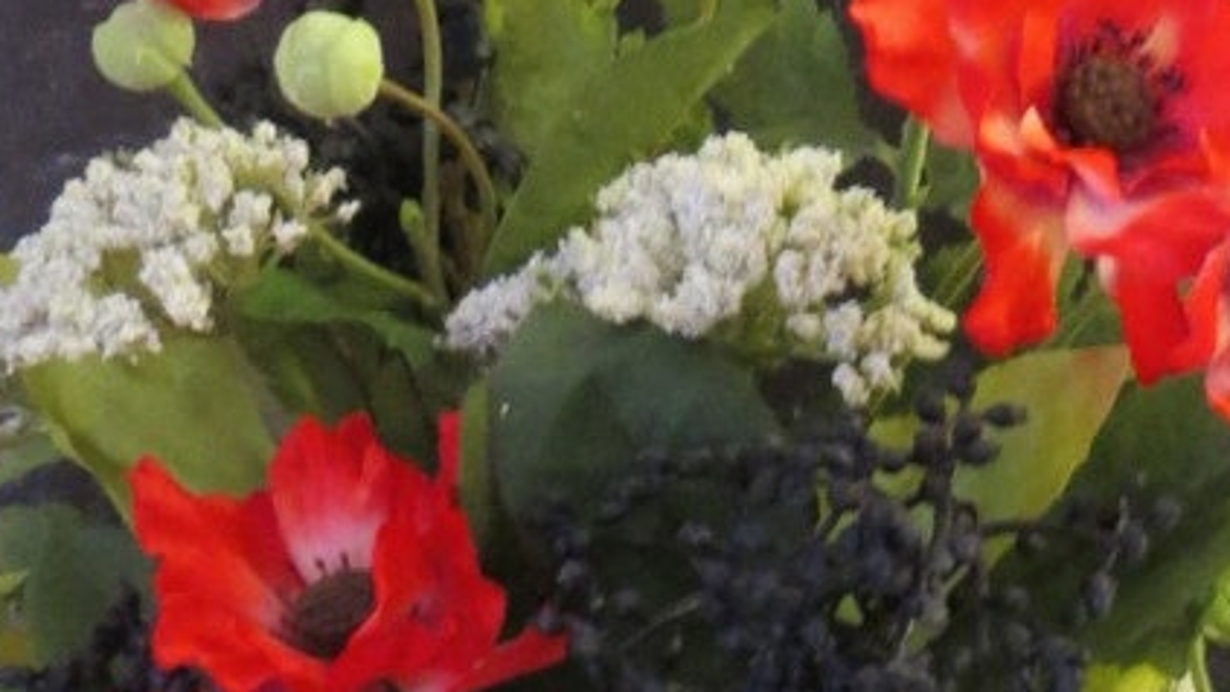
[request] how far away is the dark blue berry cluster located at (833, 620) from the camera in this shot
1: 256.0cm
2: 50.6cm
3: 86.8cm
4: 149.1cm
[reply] 3
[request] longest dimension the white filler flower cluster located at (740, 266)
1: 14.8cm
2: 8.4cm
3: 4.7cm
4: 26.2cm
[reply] 2
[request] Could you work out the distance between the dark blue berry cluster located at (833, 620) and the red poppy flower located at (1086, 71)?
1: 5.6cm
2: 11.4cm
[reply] 2
